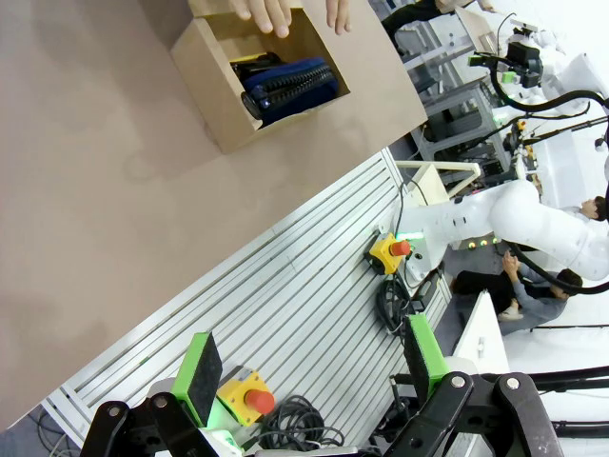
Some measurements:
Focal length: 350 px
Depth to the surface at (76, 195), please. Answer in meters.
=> Around 0.335 meters
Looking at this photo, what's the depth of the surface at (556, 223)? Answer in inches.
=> Around 24.4 inches
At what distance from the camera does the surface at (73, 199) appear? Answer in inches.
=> Around 13.1 inches
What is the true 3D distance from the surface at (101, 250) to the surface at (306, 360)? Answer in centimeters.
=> Around 48.8 centimeters
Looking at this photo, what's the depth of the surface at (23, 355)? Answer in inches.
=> Around 10.4 inches
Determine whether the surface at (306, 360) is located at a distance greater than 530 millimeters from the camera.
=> Yes
